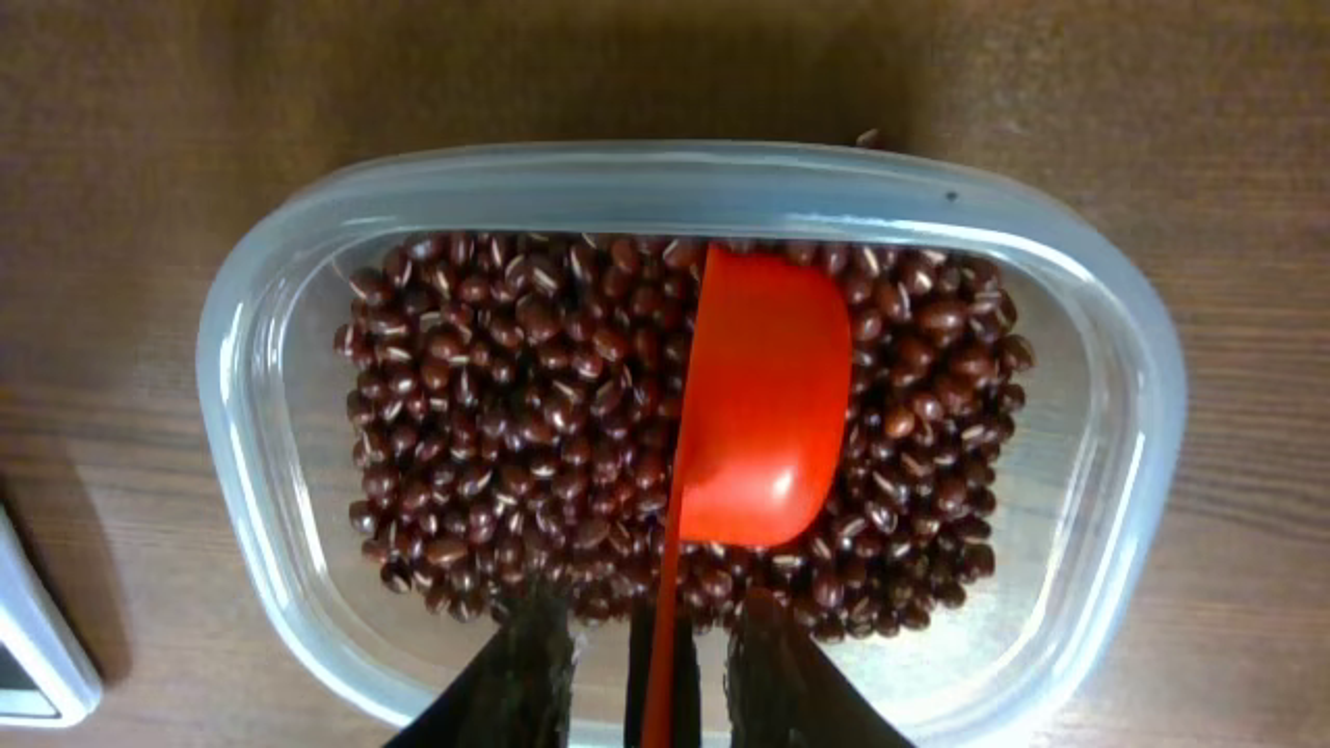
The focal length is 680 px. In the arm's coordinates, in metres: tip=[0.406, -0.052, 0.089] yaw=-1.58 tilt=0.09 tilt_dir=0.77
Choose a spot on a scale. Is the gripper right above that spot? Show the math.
Scale: at (48, 676)
Spot straight below the gripper: (674, 459)
Error right in the image ≈ -0.218 m
Error up in the image ≈ -0.117 m
Image right, in the arm's axes = (cos(yaw), sin(yaw)) = (cos(-1.58), sin(-1.58)) = (-0.009, -1.000)
Image up, in the arm's axes = (-sin(yaw), cos(yaw)) = (1.000, -0.009)
Move = error right · image right + error up · image up = -0.218 · (-0.009, -1.000) + (-0.117) · (1.000, -0.009) = (-0.115, 0.219) m
Target = tip + move = (0.406, -0.052) + (-0.115, 0.219) = (0.291, 0.167) m
Distance to move = √((-0.115)² + 0.219²) = 0.247 m
Lined up (within 0.02 m)? 0.247 ≥ 0.02, so no
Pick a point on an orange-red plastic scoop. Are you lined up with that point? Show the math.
Orange-red plastic scoop: at (769, 362)
Spot straight below the gripper: (674, 459)
Error right in the image ≈ 0.017 m
Error up in the image ≈ 0.027 m
Image right, in the arm's axes = (cos(yaw), sin(yaw)) = (cos(-1.58), sin(-1.58)) = (-0.009, -1.000)
Image up, in the arm's axes = (-sin(yaw), cos(yaw)) = (1.000, -0.009)
Move = error right · image right + error up · image up = 0.017 · (-0.009, -1.000) + 0.027 · (1.000, -0.009) = (0.027, -0.017) m
Target = tip + move = (0.406, -0.052) + (0.027, -0.017) = (0.433, -0.069) m
Distance to move = √(0.027² + (-0.017)²) = 0.032 m
Lined up (within 0.02 m)? 0.032 ≥ 0.02, so no
